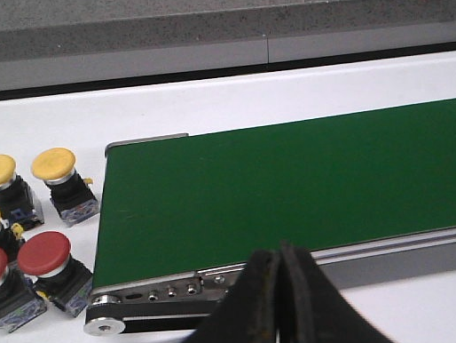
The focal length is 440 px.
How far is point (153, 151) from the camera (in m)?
0.415
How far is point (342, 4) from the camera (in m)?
0.555
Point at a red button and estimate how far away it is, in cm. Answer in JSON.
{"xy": [46, 251], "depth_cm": 33.8}
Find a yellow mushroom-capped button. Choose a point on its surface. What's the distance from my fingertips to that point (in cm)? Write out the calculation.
Where the fingertips would meet: pixel (275, 303), depth ≈ 11.6 cm
Yellow mushroom-capped button: pixel (54, 163), depth ≈ 40.0 cm
Ahead = object depth - fingertip depth = 40.0 - 11.6 = 28.4 cm
Right of the fingertips ≈ -20.1 cm
Down from the fingertips ≈ -4.7 cm
Total distance = √(ahead² + right² + down²) = √(28.4² + (-20.1)² + (-4.7)²) = 35.1 cm
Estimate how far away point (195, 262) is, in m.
0.335
